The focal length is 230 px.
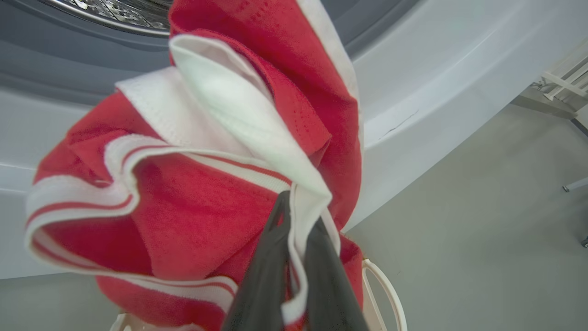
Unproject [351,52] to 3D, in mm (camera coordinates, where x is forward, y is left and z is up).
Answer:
(154, -41, 73)

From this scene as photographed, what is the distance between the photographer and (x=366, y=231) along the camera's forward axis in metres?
0.528

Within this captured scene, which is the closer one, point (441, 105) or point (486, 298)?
point (441, 105)

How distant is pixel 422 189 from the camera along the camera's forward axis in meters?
0.698

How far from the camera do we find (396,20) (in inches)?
5.60

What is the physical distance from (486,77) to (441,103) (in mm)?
36

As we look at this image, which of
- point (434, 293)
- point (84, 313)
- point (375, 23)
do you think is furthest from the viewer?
point (434, 293)

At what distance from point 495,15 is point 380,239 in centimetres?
48.2

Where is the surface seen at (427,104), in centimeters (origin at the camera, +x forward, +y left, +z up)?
(18.5, -11.2, 4.5)

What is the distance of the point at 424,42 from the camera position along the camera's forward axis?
0.156 meters

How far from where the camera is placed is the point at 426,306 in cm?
46.0

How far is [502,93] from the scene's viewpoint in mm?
189

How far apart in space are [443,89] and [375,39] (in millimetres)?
75

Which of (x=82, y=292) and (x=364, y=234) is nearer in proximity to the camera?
(x=82, y=292)

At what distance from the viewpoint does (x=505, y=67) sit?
164mm

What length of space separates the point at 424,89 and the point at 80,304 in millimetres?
486

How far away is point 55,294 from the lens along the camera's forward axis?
290 millimetres

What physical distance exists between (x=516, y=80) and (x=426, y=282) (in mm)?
483

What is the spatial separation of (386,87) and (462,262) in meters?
0.616

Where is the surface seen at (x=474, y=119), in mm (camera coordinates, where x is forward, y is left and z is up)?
(212, -175, 38)

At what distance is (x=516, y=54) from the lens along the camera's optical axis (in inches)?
6.13

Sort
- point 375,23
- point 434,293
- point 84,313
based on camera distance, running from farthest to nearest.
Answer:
point 434,293
point 84,313
point 375,23

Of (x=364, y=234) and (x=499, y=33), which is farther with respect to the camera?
(x=364, y=234)
